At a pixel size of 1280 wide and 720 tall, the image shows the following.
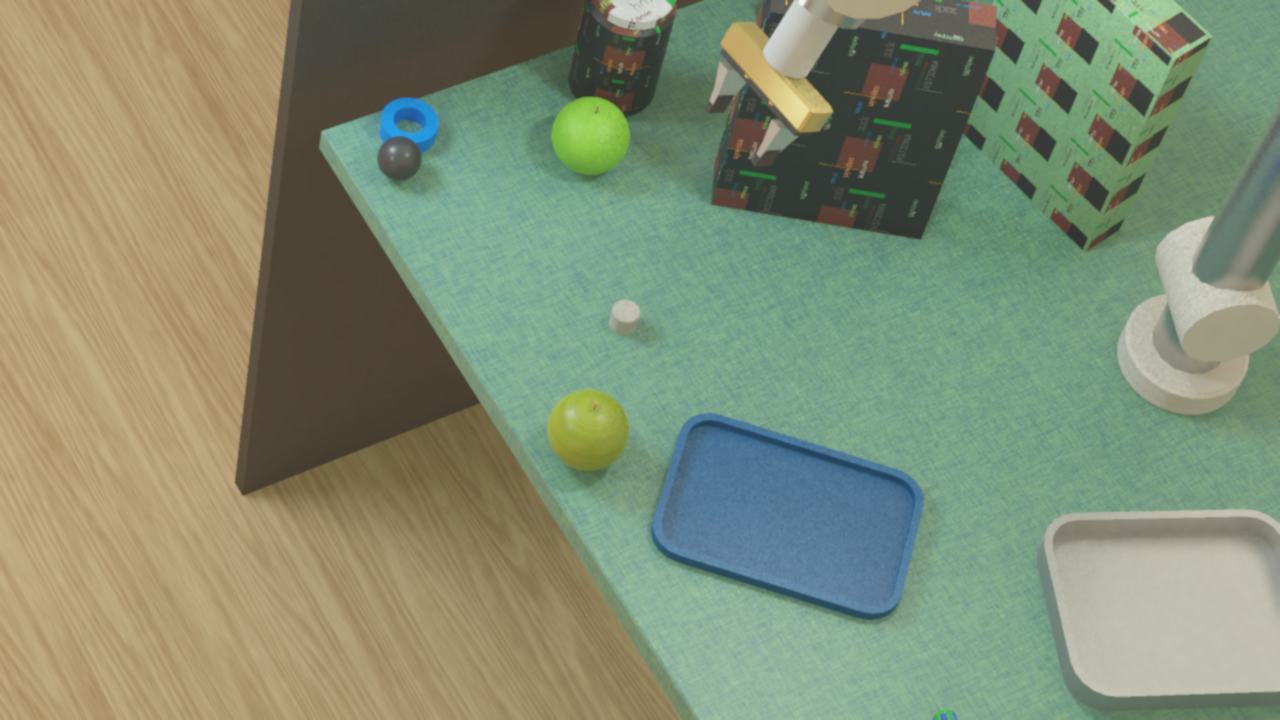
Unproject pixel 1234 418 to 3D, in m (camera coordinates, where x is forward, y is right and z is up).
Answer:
(3.056, 0.569, -0.056)

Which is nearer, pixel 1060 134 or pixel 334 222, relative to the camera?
pixel 1060 134

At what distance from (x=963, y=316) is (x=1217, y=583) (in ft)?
1.171

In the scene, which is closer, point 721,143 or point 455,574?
point 721,143

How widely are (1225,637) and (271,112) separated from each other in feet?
5.180

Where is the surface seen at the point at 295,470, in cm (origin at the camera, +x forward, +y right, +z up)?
(368.8, -39.8, -12.8)

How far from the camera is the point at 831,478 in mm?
2934

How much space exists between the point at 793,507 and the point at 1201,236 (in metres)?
0.458

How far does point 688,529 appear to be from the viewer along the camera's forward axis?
287.6 cm

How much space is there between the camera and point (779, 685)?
110.34 inches

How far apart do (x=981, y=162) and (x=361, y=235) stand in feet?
2.162

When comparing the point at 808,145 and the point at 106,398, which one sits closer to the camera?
the point at 808,145

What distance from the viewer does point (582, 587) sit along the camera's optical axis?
3.675m

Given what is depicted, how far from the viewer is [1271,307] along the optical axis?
2.932 meters

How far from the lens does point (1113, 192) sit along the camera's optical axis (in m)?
3.065

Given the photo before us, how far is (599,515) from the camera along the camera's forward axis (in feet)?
9.425

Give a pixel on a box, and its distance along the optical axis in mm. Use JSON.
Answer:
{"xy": [1084, 102], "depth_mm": 3032}

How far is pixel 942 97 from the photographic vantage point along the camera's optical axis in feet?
9.657
